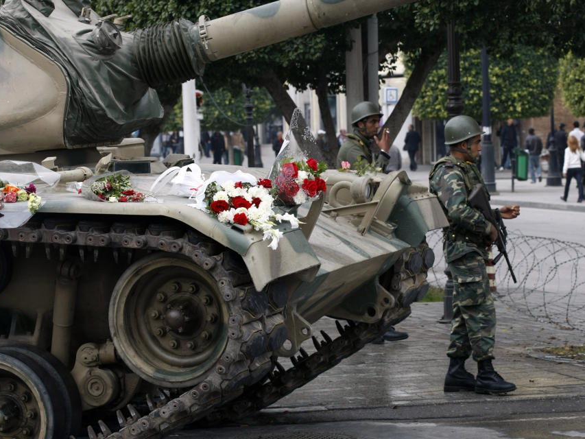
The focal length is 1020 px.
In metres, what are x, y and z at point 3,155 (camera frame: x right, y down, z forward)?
(-2.10, -0.47, 7.46)

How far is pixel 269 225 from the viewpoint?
581 cm

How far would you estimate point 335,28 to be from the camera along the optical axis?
1387 cm

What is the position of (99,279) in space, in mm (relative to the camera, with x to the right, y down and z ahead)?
(-1295, 402, 6864)

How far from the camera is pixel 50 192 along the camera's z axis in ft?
21.7

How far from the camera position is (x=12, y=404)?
6587mm

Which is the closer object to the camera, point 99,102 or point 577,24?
point 99,102

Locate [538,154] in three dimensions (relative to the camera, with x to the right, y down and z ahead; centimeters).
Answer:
(752, -198, 3118)

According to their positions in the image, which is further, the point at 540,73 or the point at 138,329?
the point at 540,73

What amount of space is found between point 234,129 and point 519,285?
32.7 metres

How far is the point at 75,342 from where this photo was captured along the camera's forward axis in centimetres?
696

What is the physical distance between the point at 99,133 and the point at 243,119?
38.0 meters

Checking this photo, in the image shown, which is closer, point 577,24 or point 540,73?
point 577,24

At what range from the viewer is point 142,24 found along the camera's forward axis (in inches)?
543

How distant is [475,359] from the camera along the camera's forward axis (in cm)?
785

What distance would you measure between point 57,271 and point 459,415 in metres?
3.02

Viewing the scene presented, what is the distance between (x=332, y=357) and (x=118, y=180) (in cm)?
246

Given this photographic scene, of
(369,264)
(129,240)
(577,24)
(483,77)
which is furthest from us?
(483,77)

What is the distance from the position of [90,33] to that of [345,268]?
9.05 ft

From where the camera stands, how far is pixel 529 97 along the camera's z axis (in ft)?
115

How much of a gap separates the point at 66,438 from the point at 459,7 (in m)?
6.34

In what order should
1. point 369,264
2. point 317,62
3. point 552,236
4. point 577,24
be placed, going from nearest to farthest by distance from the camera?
point 369,264 < point 577,24 < point 317,62 < point 552,236

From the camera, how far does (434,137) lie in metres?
44.8
